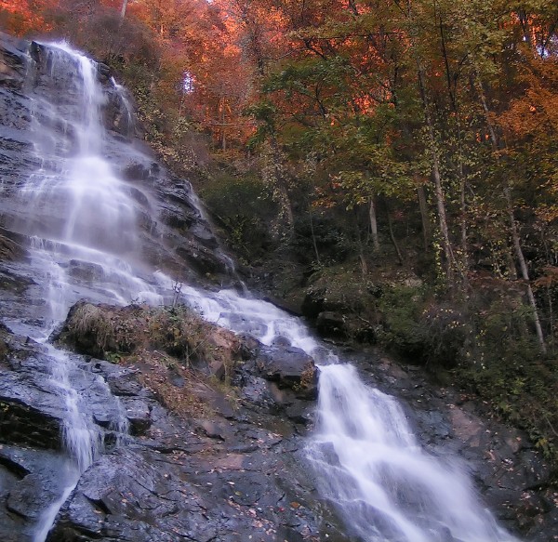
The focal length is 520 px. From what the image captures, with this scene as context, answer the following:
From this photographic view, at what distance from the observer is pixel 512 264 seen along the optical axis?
11.0 m

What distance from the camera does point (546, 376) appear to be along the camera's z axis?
33.1 feet

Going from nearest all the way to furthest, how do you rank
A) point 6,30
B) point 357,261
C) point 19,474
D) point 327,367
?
point 19,474, point 327,367, point 357,261, point 6,30

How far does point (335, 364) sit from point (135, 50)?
21016 millimetres

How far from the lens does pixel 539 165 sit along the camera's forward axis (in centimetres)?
1075

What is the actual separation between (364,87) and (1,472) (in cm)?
1301

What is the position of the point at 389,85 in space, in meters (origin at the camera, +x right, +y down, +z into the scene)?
(3.21, -5.39, 15.04)

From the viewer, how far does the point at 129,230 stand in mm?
15016

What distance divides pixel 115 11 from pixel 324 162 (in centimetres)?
1804

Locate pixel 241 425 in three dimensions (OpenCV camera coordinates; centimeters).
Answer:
(-58, 239, 800)

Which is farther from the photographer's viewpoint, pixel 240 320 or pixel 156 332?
pixel 240 320

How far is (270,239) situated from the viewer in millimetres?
18094

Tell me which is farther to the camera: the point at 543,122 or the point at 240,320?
the point at 240,320

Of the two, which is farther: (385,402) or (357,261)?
(357,261)

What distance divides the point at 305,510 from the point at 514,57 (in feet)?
39.9

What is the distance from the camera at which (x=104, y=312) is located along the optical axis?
347 inches

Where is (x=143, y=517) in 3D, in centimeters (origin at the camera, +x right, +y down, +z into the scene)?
(-141, 256, 537)

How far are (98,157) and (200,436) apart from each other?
1346cm

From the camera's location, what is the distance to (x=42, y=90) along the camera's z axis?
1983 centimetres

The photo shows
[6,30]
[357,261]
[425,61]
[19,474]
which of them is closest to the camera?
[19,474]

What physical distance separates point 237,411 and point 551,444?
548 cm

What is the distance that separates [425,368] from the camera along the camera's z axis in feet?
37.2

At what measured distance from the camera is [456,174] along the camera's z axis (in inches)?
480
